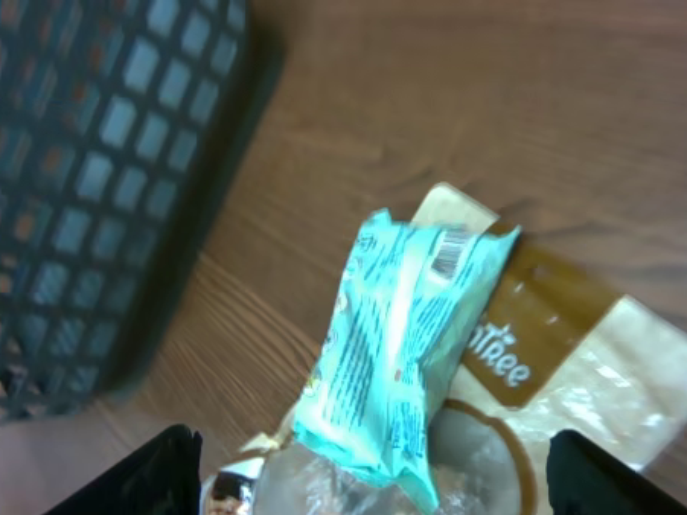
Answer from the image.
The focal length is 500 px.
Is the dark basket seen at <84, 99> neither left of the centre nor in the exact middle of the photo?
no
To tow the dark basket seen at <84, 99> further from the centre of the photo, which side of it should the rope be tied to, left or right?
left
